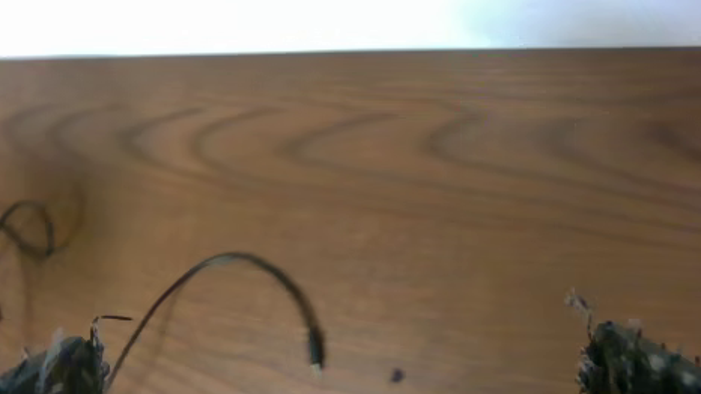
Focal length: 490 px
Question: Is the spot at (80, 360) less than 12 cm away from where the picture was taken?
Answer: Yes

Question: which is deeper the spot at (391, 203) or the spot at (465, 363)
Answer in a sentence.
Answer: For the spot at (391, 203) versus the spot at (465, 363), the deeper object is the spot at (391, 203).

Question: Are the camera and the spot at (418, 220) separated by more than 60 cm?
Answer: No

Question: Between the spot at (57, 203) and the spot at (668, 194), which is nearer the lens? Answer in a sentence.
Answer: Of the two, the spot at (668, 194) and the spot at (57, 203), the one nearest the camera is the spot at (668, 194).

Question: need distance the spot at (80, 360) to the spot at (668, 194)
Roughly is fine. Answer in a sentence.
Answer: The distance of the spot at (80, 360) from the spot at (668, 194) is about 39 cm.

